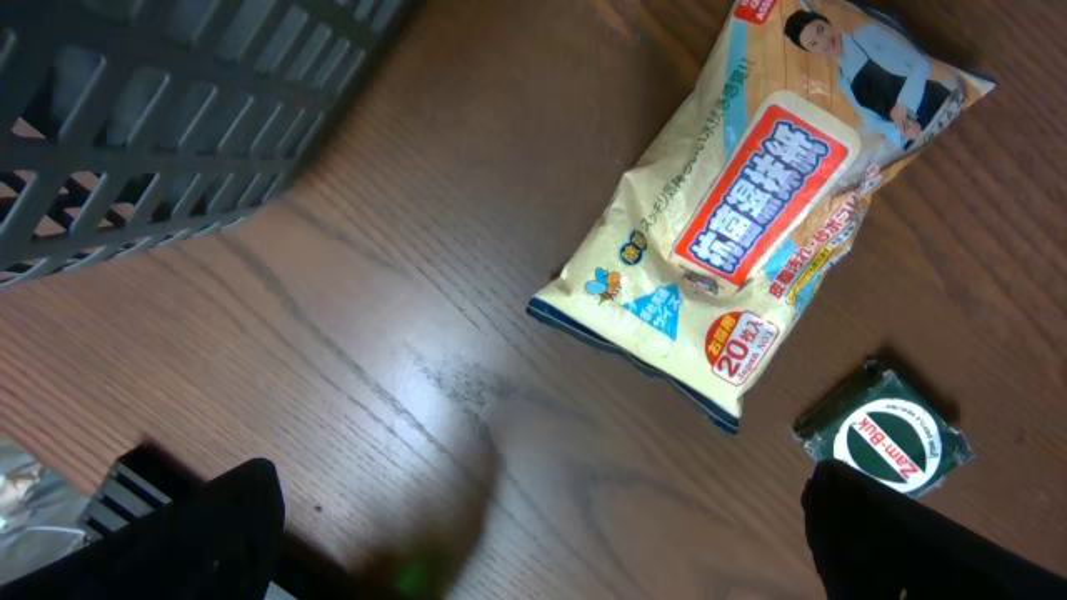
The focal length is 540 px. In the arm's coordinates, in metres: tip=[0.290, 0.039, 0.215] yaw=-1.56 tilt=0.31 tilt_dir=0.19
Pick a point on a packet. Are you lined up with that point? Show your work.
Packet: at (821, 100)
Where the gripper would land: (554, 310)
Error right in the image ~ 0.118 m
Error up in the image ~ 0.103 m
Image right, in the arm's axes = (cos(yaw), sin(yaw)) = (cos(-1.56), sin(-1.56)) = (0.011, -1.000)
Image up, in the arm's axes = (-sin(yaw), cos(yaw)) = (1.000, 0.011)
Move = error right * image right + error up * image up = 0.118 * (0.011, -1.000) + 0.103 * (1.000, 0.011) = (0.104, -0.117) m
Target = tip + move = (0.290, 0.039) + (0.104, -0.117) = (0.394, -0.078) m
Length of the move = sqrt(0.104**2 + (-0.117)**2) = 0.157 m
Lined up (within 0.02 m)? 0.157 >= 0.02, so no
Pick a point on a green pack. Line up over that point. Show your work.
Green pack: at (876, 427)
Where the gripper would land: (554, 310)
Error right in the image ~ 0.176 m
Error up in the image ~ -0.061 m
Image right, in the arm's axes = (cos(yaw), sin(yaw)) = (cos(-1.56), sin(-1.56)) = (0.011, -1.000)
Image up, in the arm's axes = (-sin(yaw), cos(yaw)) = (1.000, 0.011)
Move = error right * image right + error up * image up = 0.176 * (0.011, -1.000) + (-0.061) * (1.000, 0.011) = (-0.059, -0.177) m
Target = tip + move = (0.290, 0.039) + (-0.059, -0.177) = (0.231, -0.138) m
Length of the move = sqrt((-0.059)**2 + (-0.177)**2) = 0.187 m
Lined up before moving (within 0.02 m)? 0.187 >= 0.02, so no
